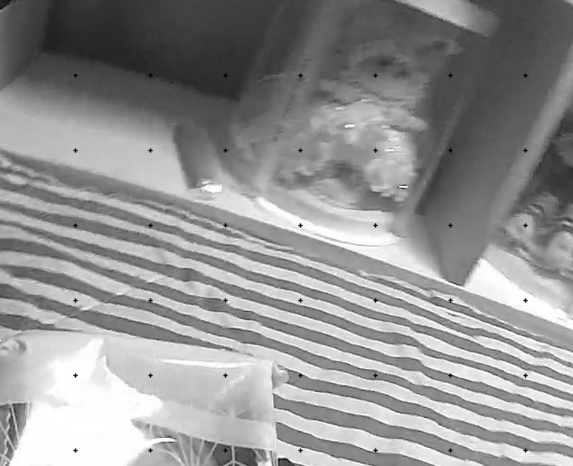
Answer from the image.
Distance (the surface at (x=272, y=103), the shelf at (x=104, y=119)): 15.8 cm
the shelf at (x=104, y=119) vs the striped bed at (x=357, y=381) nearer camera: The striped bed
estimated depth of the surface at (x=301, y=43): 47.3 cm
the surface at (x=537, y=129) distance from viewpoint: 47.1 cm
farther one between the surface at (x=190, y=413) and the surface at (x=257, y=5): The surface at (x=257, y=5)
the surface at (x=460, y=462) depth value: 39.5 cm
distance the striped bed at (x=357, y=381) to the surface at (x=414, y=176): 20.6 cm
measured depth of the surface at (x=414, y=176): 54.4 cm
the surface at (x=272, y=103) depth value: 50.2 cm
